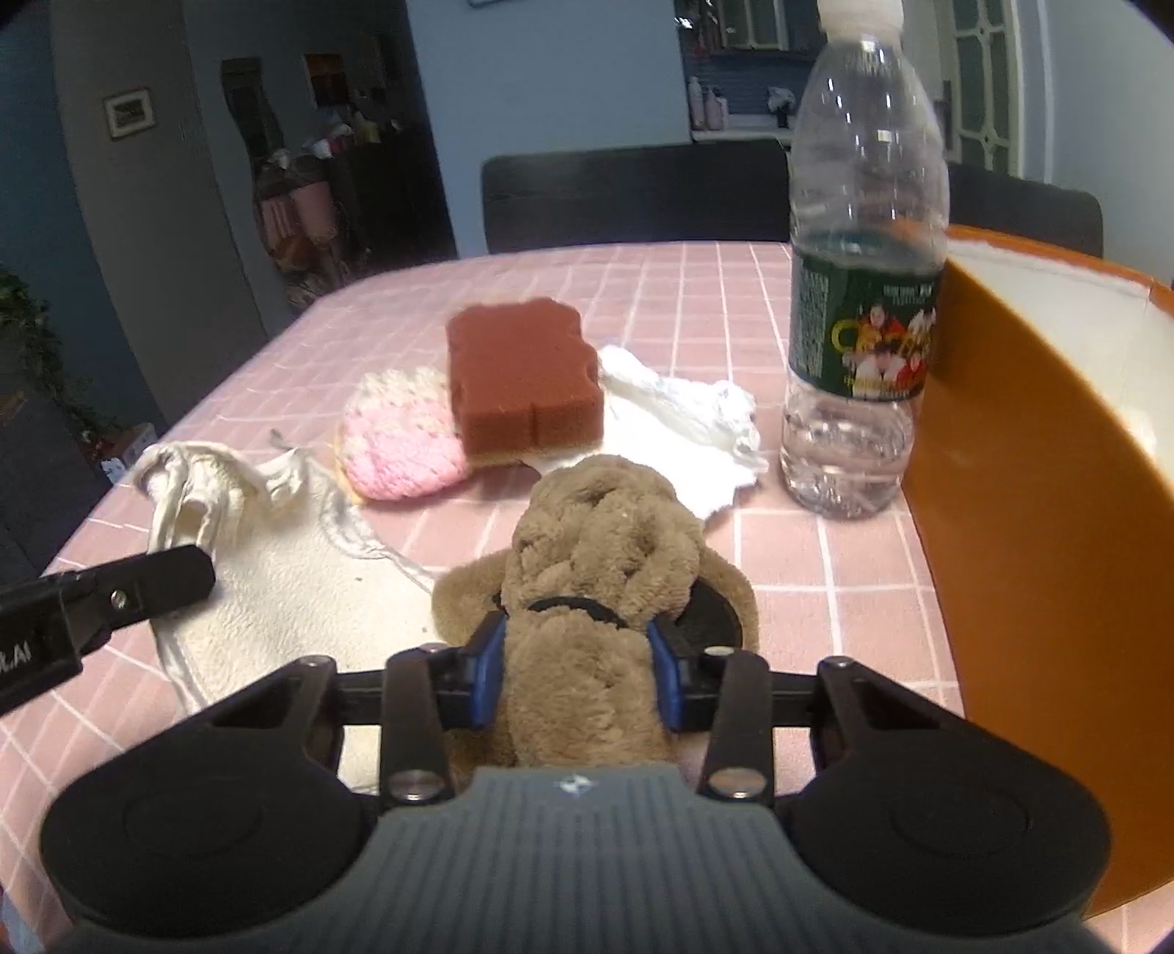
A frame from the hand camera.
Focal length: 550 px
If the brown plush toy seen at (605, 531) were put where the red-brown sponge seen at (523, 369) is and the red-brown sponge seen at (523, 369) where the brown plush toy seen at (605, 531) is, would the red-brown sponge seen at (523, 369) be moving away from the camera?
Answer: no
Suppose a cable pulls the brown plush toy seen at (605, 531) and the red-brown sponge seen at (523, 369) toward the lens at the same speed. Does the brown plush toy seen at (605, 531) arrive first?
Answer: yes
